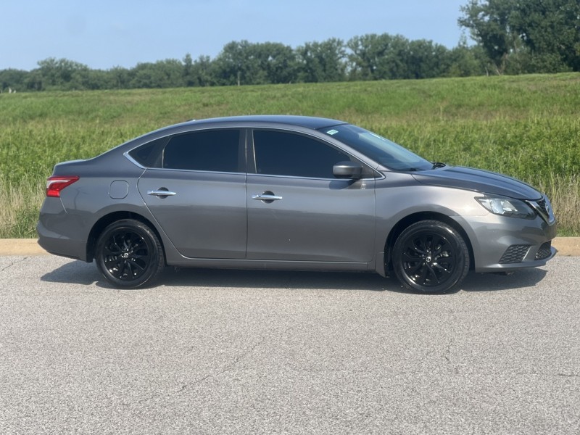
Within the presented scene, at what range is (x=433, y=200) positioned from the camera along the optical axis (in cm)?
729

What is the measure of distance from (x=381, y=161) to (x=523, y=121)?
15933 millimetres

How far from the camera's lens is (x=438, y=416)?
14.7 ft

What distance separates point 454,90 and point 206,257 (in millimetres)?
46991

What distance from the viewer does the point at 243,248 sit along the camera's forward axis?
7.70 metres

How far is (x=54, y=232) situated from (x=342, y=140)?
2.96 m

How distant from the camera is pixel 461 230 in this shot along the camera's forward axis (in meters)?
7.34

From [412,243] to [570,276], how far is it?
1.76m

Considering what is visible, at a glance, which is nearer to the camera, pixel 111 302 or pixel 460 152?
pixel 111 302

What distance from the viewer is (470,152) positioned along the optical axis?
17219 mm

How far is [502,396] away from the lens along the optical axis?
4.76m

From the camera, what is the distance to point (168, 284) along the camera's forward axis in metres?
8.24

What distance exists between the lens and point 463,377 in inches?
202

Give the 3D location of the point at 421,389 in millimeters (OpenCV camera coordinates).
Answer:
(774, 1013, 4914)

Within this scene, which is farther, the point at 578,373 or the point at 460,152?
the point at 460,152

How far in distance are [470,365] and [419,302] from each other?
5.82 ft

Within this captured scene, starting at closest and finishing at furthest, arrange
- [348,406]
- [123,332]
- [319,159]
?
[348,406]
[123,332]
[319,159]

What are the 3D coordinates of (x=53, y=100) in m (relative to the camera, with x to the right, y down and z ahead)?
(-17.55, -8.68, 61.97)

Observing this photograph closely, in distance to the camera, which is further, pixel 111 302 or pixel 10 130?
pixel 10 130

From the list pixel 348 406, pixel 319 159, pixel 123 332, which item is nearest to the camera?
pixel 348 406

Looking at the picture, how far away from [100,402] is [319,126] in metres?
3.93

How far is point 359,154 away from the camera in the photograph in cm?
764

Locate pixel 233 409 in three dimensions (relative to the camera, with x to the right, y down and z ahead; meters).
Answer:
(-0.31, 1.07, 4.66)
